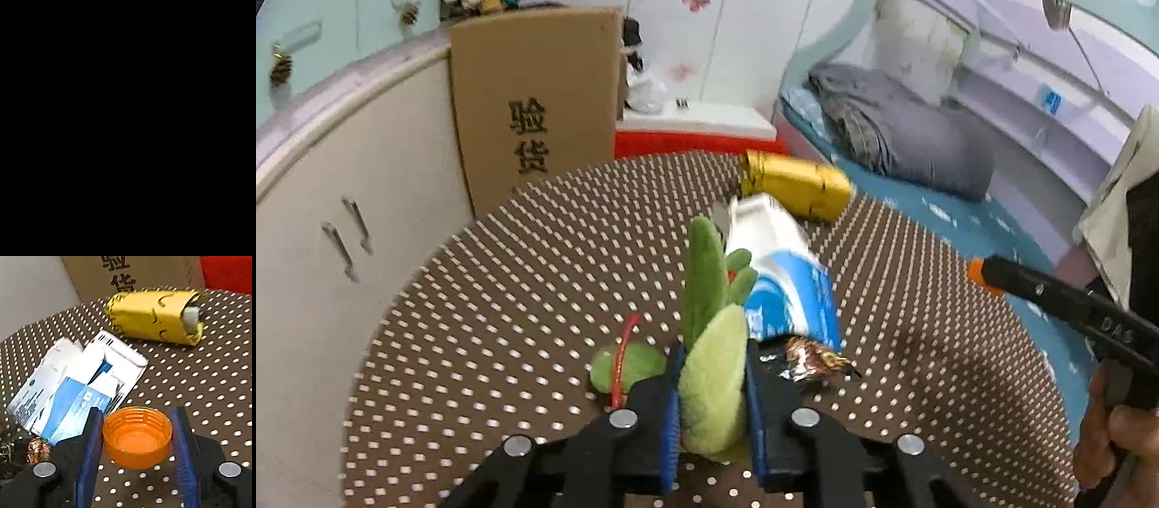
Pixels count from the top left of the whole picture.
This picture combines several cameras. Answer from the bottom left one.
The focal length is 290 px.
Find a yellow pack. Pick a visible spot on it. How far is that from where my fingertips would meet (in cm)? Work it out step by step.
Where the fingertips would meet: at (139, 423), depth ≈ 12.9 cm
Yellow pack: at (157, 315), depth ≈ 25.8 cm
Ahead = object depth - fingertip depth = 25.8 - 12.9 = 12.9 cm
Right of the fingertips ≈ 1.7 cm
Down from the fingertips ≈ -6.2 cm
Total distance = √(ahead² + right² + down²) = √(12.9² + 1.7² + (-6.2)²) = 14.4 cm
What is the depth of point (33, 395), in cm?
24.6
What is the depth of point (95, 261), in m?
1.04
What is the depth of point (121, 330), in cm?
30.3
